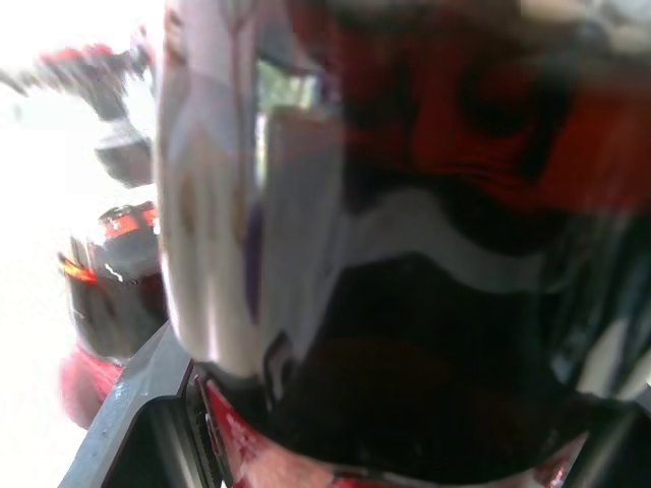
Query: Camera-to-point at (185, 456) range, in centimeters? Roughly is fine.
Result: 7 cm
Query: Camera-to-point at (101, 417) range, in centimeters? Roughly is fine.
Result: 6 cm
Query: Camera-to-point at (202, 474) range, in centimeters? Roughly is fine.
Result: 7 cm
